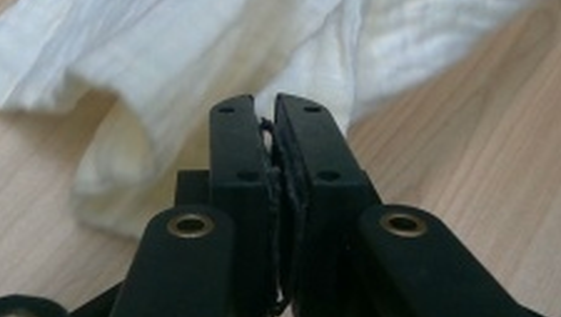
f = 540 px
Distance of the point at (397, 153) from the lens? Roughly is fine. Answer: About 19 cm.
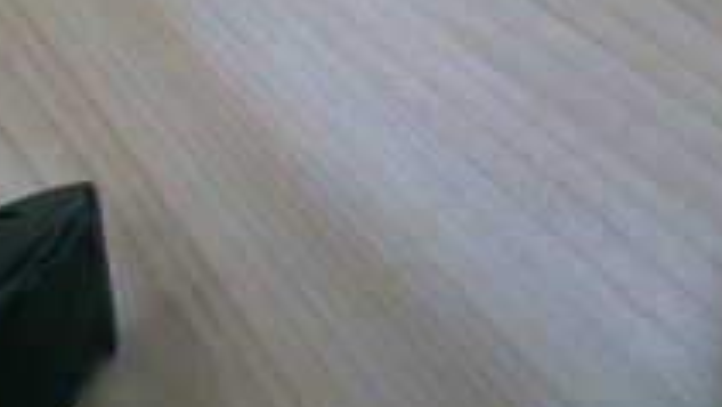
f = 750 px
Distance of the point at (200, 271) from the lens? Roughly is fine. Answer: About 10 cm.
